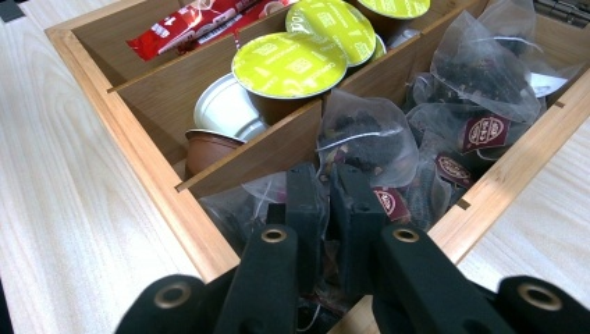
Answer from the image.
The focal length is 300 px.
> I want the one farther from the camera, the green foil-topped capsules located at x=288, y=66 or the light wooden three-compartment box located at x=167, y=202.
The green foil-topped capsules
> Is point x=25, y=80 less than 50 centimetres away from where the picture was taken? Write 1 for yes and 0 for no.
1
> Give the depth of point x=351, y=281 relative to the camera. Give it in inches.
Roughly 3.0 inches
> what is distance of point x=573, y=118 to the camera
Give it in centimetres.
Roughly 12.0 centimetres
